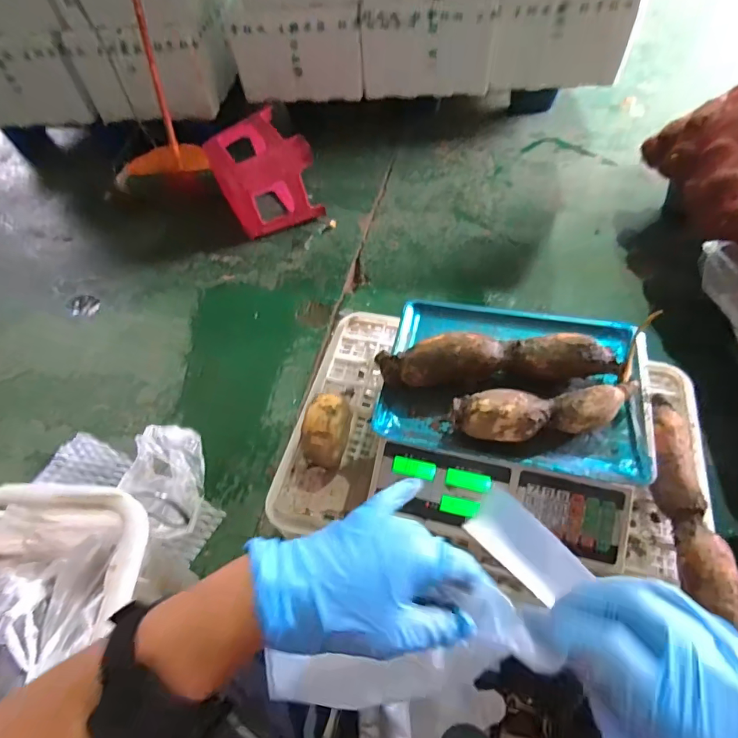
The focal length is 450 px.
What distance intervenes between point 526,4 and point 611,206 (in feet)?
2.471

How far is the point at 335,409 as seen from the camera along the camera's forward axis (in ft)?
2.147

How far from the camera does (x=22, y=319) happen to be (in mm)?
1368

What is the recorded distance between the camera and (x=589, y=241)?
1.417 metres

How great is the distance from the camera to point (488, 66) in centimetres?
170.0

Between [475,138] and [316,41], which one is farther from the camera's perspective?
[475,138]

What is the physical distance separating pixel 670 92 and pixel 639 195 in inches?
35.45

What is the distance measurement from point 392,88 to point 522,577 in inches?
74.77

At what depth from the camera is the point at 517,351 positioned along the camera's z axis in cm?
59.1

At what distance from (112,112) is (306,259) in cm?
102.1

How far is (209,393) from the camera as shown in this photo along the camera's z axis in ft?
3.885

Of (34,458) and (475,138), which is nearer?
(34,458)

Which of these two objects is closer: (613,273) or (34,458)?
(34,458)

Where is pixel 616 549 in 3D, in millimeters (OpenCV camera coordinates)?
(299, 218, 548)

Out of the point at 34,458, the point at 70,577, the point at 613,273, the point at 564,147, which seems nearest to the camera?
the point at 70,577

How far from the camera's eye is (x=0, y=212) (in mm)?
1692

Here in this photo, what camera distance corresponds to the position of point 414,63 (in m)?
1.689

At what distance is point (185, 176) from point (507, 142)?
1243 mm

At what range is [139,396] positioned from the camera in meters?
1.165

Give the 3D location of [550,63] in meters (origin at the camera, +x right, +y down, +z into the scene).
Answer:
(0.675, -1.134, 1.679)

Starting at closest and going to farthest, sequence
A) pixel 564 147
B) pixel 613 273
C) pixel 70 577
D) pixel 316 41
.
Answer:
pixel 70 577 < pixel 613 273 < pixel 316 41 < pixel 564 147

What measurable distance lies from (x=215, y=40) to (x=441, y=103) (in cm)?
92.9

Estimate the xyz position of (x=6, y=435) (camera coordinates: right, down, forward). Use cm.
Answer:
(-97.7, 17.8, 122.0)
